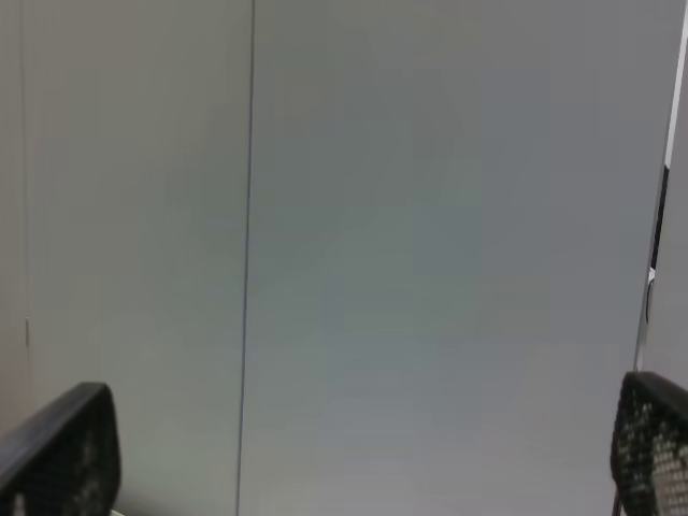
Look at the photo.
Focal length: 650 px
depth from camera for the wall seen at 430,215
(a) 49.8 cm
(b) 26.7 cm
a
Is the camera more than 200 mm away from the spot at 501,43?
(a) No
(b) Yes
b
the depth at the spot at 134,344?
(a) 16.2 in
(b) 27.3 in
b
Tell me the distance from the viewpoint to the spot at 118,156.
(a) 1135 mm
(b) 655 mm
b
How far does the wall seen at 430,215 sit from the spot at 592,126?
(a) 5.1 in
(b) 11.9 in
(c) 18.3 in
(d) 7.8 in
a
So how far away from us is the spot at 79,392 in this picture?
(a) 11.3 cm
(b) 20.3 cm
a
